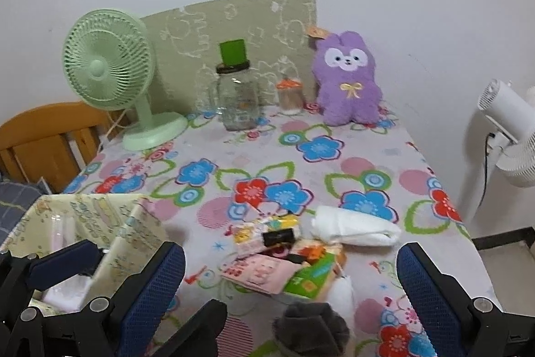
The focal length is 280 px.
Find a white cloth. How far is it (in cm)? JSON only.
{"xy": [334, 225], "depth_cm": 25.9}
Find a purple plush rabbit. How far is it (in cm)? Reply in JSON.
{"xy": [344, 63], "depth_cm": 54.4}
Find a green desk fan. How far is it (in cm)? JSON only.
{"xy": [108, 49], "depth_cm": 40.5}
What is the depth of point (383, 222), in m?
0.25
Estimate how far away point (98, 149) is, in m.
0.75
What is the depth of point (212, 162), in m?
0.49
